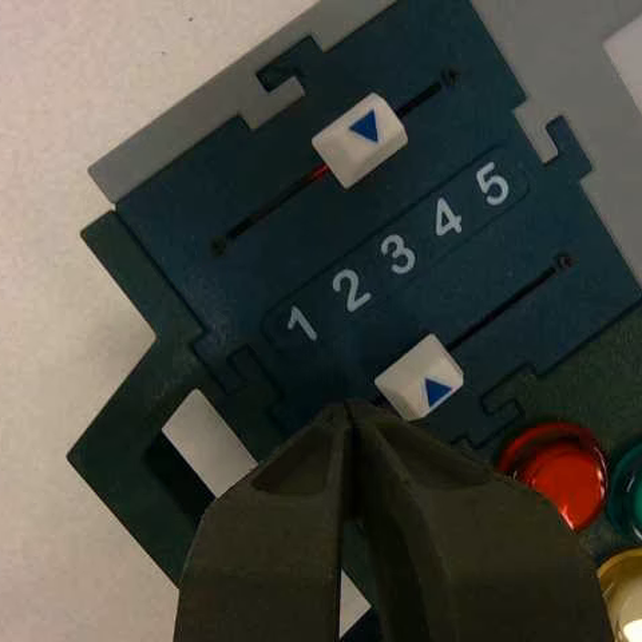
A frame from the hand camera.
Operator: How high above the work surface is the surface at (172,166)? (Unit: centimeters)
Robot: Measured up from the work surface, the surface at (172,166) is at 8.7 centimeters.
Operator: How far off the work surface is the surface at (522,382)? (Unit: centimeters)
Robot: Measured up from the work surface, the surface at (522,382) is at 8.8 centimeters.
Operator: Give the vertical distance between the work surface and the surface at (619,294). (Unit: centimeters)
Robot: The surface at (619,294) is 8.7 centimeters above the work surface.
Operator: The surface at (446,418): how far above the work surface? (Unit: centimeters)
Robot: Relative to the work surface, the height of the surface at (446,418) is 8.8 centimeters.
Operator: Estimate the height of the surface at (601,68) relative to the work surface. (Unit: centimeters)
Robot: Measured up from the work surface, the surface at (601,68) is at 8.6 centimeters.
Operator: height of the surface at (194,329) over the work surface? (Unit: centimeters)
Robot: Measured up from the work surface, the surface at (194,329) is at 8.7 centimeters.
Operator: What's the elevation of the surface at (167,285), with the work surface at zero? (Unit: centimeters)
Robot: Measured up from the work surface, the surface at (167,285) is at 8.7 centimeters.
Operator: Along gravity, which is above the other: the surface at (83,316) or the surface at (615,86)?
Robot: The one that's higher is the surface at (615,86).
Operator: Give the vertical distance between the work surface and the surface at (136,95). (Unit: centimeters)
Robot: Relative to the work surface, the height of the surface at (136,95) is 0.0 centimeters.
